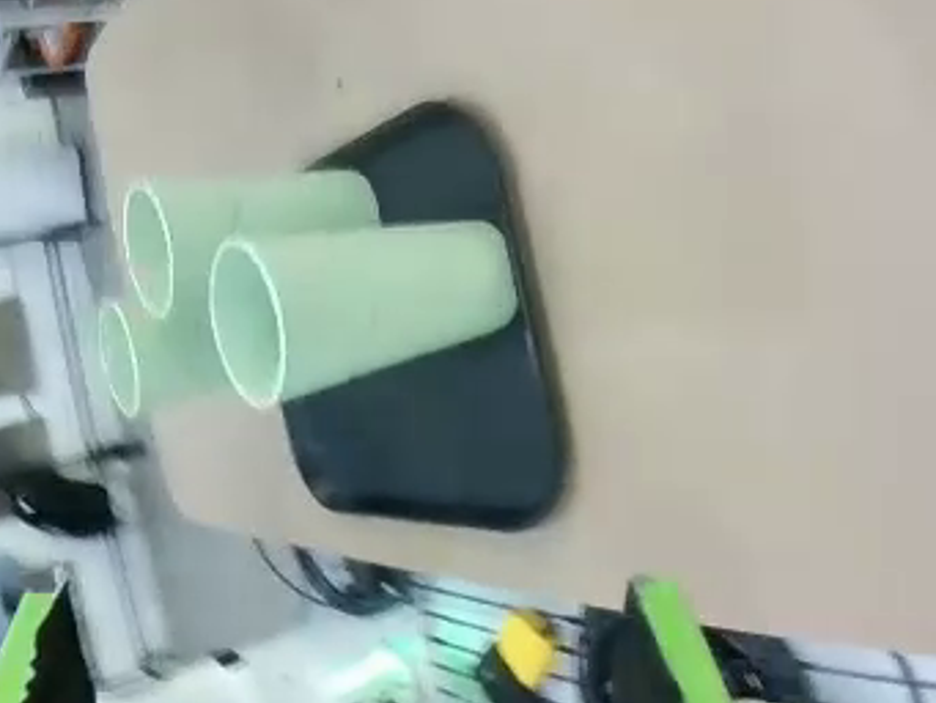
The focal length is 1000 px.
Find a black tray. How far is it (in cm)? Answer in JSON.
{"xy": [446, 438], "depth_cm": 65.5}
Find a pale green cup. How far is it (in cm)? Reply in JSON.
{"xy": [311, 308], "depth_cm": 48.2}
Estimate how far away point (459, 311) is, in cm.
53.9
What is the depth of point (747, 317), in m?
0.427
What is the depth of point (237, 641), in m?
3.746
